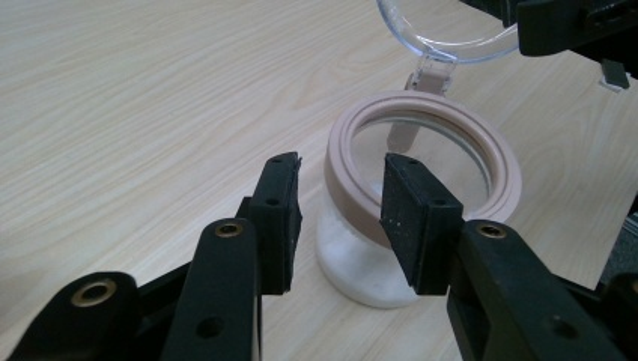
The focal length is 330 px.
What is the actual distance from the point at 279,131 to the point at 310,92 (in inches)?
2.21

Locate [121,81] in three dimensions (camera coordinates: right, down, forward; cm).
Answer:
(-17.4, -8.7, 28.5)

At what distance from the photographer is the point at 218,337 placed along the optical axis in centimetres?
4.7

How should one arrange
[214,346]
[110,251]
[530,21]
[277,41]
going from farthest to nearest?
1. [277,41]
2. [110,251]
3. [530,21]
4. [214,346]

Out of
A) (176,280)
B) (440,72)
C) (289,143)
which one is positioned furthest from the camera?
(289,143)

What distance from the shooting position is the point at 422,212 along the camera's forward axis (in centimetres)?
7.8

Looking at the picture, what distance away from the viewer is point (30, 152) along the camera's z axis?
234 millimetres

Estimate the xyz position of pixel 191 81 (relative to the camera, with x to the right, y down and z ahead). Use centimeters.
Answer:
(-11.4, -8.8, 29.1)

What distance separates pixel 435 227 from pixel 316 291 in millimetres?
129

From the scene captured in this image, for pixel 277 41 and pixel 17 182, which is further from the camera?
pixel 277 41

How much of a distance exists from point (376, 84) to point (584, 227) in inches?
7.77

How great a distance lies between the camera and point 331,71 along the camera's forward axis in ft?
1.03

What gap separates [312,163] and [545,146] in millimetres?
199

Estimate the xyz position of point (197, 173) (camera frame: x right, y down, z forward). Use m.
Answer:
(-0.087, -0.005, 0.233)

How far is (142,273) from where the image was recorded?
0.622 ft

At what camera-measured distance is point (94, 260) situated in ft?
0.63

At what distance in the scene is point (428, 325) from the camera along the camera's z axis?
0.18 m

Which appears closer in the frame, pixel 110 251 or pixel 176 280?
pixel 176 280

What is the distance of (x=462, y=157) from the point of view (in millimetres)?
152

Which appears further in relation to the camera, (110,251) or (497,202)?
(110,251)

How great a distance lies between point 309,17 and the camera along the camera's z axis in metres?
0.37

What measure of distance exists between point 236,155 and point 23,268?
14.1 centimetres

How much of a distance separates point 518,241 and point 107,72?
33.9 centimetres
